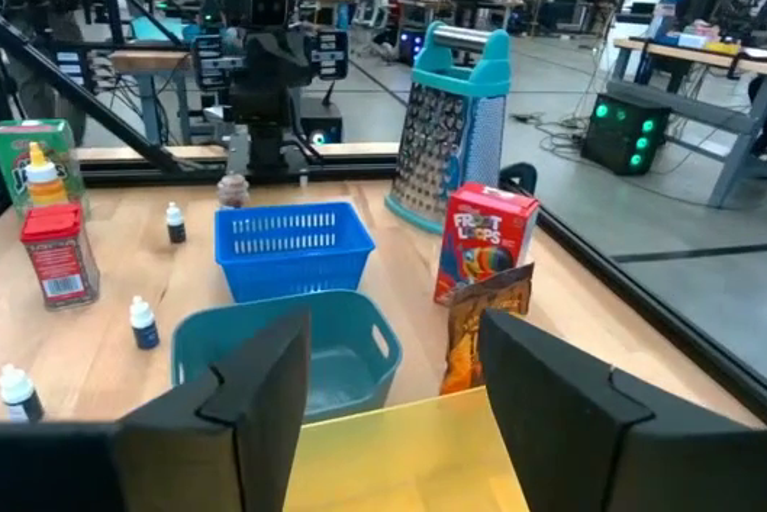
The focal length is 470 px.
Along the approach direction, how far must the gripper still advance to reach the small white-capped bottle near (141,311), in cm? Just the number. 25.3
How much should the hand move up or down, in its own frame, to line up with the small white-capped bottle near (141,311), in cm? down: 13.2
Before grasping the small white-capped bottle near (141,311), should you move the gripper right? No.
